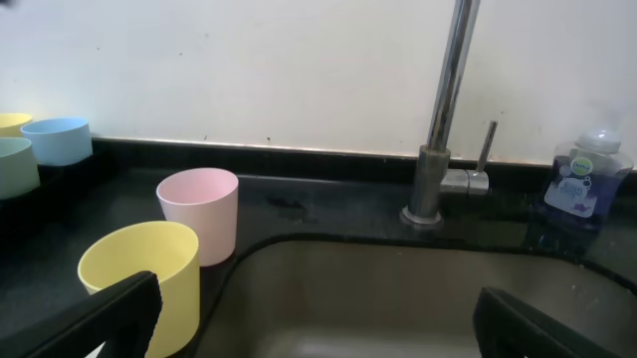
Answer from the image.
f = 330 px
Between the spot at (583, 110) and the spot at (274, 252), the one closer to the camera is the spot at (274, 252).
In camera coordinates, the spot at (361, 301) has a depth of 43.2 centimeters.
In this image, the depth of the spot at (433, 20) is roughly 42.3 centimeters.
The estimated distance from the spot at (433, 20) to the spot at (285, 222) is 32.5 centimeters.
